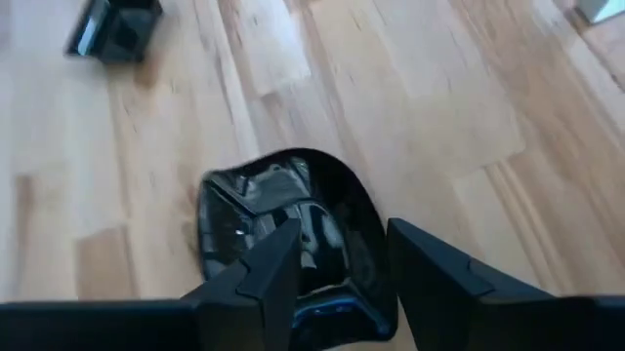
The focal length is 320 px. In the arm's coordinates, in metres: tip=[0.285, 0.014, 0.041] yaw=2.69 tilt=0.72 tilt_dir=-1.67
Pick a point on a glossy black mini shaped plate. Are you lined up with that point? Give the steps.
Glossy black mini shaped plate: at (298, 184)
Spot straight below the gripper: (362, 238)
Offset right in the picture ≈ -0.027 m
Offset up in the picture ≈ 0.024 m
Picture right, in the arm's axes = (cos(yaw), sin(yaw)) = (cos(2.69), sin(2.69)) = (-0.900, 0.436)
Picture up, in the arm's axes = (-sin(yaw), cos(yaw)) = (-0.436, -0.900)
Move = offset right × picture right + offset up × picture up = -0.027 × (-0.900, 0.436) + 0.024 × (-0.436, -0.900) = (0.014, -0.033) m
Target = tip + move = (0.285, 0.014) + (0.014, -0.033) = (0.299, -0.019) m
Distance to move = √(0.014² + (-0.033)²) = 0.036 m
Lined up (within 0.02 m)? 0.036 ≥ 0.02, so no
